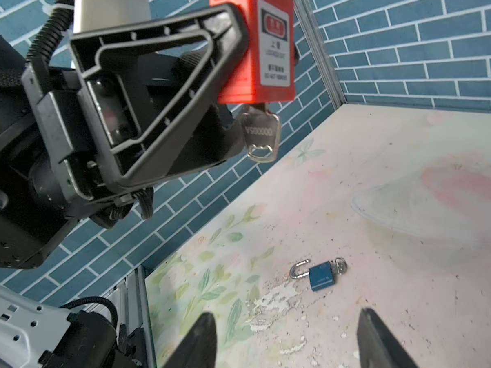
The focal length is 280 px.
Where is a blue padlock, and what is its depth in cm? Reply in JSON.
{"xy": [323, 273], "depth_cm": 41.3}
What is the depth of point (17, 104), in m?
0.168
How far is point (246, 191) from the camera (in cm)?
73.0
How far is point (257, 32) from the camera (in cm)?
10.7
